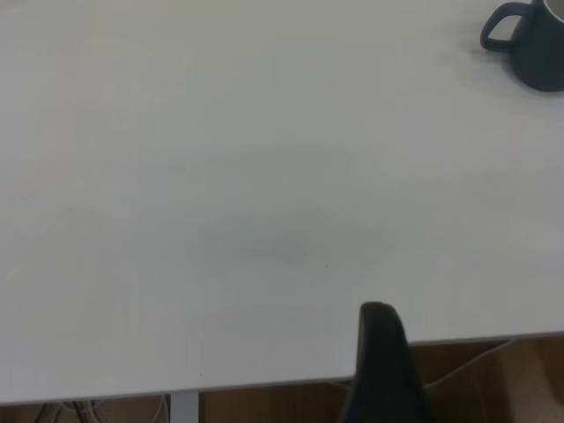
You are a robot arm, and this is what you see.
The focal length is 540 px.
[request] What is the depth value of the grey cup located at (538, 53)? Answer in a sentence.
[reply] The camera depth at the grey cup located at (538, 53) is 20.1 inches.
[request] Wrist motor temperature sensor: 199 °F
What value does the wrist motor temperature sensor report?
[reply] 199 °F
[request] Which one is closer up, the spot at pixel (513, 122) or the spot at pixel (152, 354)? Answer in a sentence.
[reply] Depth-wise, of the spot at pixel (513, 122) and the spot at pixel (152, 354), the nearer is the spot at pixel (152, 354).
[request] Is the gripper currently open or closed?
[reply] This cannot be determined from what is visible of the gripper.
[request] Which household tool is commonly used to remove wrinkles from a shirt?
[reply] A clothes iron
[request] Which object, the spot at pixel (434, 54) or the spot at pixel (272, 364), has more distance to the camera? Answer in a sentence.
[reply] Checking the spot at pixel (434, 54) against the spot at pixel (272, 364), the farther from the camera turns out to be the spot at pixel (434, 54).
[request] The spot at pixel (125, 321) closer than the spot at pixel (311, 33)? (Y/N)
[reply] Y
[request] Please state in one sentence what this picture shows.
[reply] The picture shows a mostly empty white tabletop with a dark mug near its upper right corner and a dark gripper part at the bottom edge.
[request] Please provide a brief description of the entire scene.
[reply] A plain white table surface fills most of the view, with a dark mug partly visible at the upper right. Below the front edge of the table, a brown floor and some thin cables can be seen. A dark, rounded part of the gripper extends into view from the bottom.
